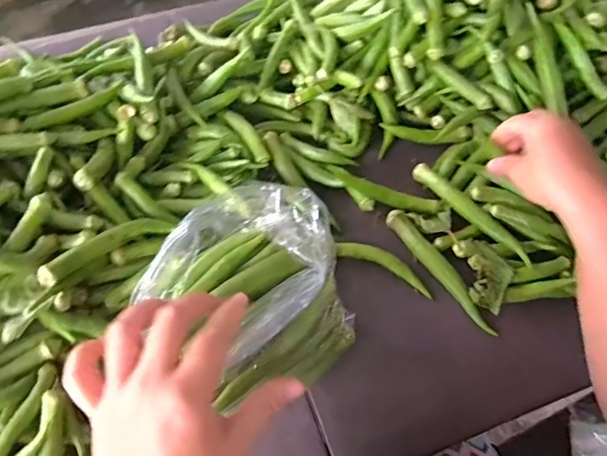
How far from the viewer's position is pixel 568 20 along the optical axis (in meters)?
0.553

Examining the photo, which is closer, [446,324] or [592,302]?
[592,302]

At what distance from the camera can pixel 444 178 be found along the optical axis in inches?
21.83

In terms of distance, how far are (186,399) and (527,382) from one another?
370 mm

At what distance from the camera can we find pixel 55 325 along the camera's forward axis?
41.1cm

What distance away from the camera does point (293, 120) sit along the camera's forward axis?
615 millimetres

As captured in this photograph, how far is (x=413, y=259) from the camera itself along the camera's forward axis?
0.527 metres

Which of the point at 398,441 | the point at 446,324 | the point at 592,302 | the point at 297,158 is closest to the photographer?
the point at 592,302

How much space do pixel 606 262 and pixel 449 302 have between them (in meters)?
0.156

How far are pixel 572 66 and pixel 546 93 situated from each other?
0.050 meters

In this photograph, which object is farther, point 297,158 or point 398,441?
point 297,158

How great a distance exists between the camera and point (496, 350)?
0.476m

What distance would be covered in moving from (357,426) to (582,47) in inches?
19.52

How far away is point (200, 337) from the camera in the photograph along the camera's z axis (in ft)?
0.841

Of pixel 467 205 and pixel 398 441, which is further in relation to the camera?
pixel 467 205

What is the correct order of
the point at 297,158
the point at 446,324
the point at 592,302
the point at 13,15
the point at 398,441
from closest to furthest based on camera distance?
the point at 592,302
the point at 398,441
the point at 446,324
the point at 297,158
the point at 13,15

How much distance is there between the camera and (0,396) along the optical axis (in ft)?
1.286

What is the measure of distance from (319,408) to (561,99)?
16.96 inches

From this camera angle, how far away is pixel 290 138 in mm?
603

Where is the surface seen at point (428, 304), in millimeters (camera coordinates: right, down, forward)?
(139, 86, 508)

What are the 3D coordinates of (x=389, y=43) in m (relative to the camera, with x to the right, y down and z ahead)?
(0.110, -0.235, 0.594)

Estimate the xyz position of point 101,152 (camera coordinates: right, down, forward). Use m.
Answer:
(-0.225, -0.083, 0.503)

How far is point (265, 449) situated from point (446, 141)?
0.431 meters
